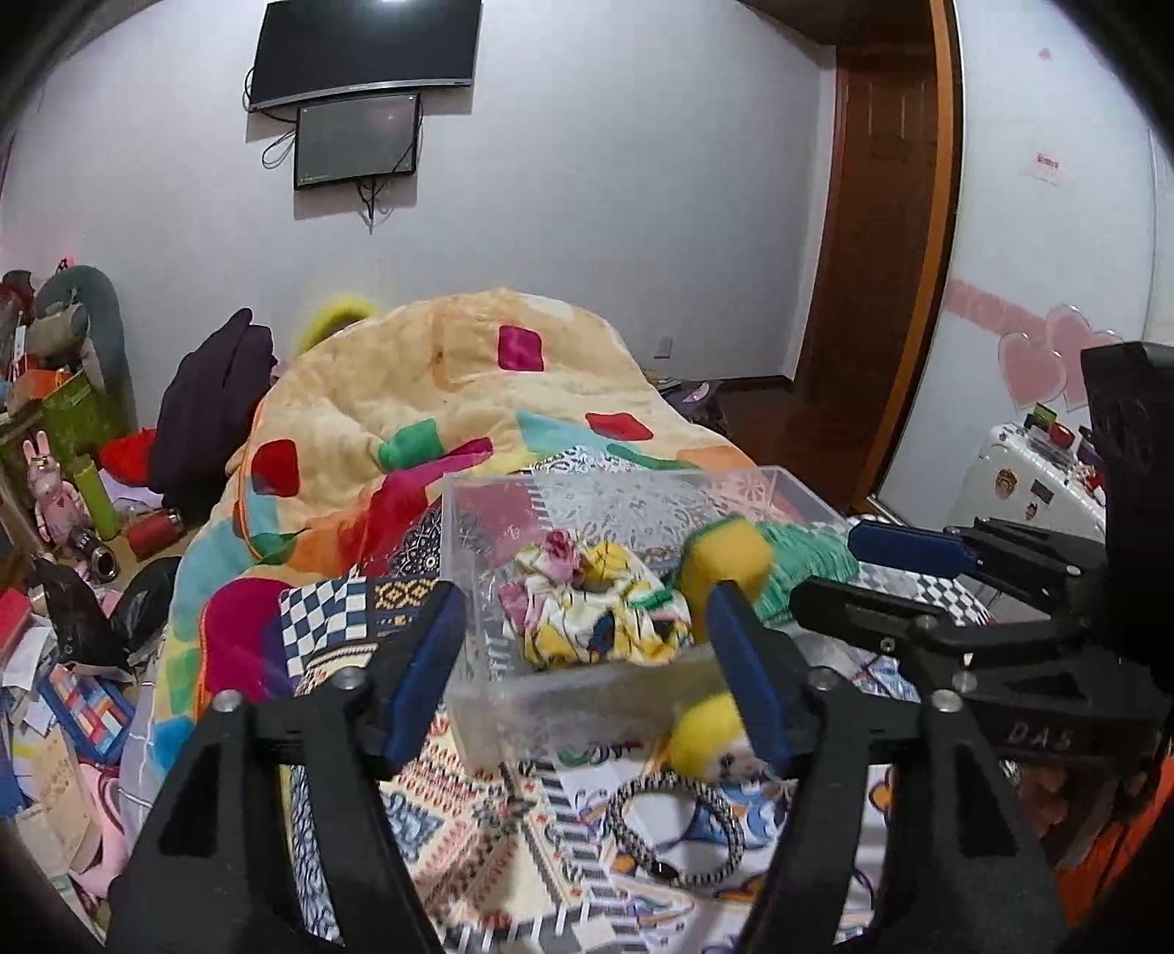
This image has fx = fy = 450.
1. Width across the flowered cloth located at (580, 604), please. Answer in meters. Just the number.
0.076
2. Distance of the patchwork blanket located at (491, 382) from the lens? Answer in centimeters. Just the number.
69.4
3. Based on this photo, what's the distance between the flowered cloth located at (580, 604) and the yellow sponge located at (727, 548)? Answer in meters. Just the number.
0.062
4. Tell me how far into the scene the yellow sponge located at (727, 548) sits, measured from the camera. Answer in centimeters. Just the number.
16.9
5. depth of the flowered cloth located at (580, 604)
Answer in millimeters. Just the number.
175
